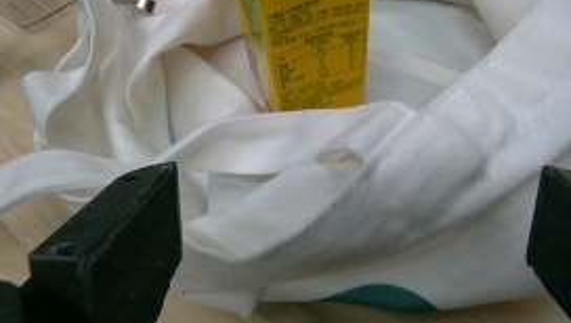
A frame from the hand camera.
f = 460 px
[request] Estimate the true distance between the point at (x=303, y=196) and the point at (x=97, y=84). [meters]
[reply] roughly 0.115 m
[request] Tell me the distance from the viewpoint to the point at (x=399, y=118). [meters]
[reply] roughly 0.131 m
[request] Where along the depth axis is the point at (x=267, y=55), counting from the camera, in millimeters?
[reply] roughly 170 mm
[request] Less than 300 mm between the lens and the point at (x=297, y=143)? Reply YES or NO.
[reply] YES
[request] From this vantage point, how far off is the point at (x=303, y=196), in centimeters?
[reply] roughly 13.4 cm
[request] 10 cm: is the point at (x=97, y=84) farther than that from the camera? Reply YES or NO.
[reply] YES
